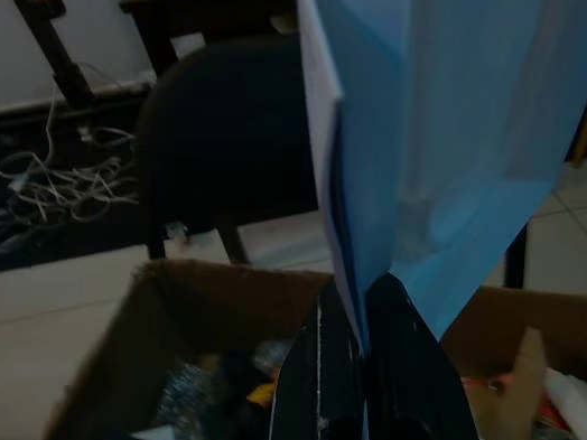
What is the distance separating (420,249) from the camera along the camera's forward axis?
127 mm

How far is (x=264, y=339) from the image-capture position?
0.504m

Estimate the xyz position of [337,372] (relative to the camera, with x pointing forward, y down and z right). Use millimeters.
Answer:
(69, 23, 7)

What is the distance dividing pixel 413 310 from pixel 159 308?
45.8 centimetres

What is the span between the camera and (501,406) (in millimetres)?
364

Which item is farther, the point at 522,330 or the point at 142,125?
the point at 142,125

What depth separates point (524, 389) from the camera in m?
0.363

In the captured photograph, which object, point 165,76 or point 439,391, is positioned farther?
point 165,76

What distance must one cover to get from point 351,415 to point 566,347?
1.335 ft

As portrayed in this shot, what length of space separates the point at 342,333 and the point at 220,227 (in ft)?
3.356

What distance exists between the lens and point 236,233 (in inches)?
43.98

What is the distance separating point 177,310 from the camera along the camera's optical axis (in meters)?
0.513

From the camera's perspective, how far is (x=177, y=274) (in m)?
0.486

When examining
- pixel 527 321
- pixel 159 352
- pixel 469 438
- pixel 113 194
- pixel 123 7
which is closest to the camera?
pixel 469 438

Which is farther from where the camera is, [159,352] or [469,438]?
[159,352]

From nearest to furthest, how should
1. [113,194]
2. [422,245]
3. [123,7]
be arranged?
[422,245]
[123,7]
[113,194]

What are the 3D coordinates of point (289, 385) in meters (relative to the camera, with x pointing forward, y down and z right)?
(0.069, 0.025, -0.001)

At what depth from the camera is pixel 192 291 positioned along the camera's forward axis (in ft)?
1.620

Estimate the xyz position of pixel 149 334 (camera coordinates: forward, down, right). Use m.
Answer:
(0.487, 0.120, -0.151)

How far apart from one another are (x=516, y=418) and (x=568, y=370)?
3.54 inches

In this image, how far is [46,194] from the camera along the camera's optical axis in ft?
5.041
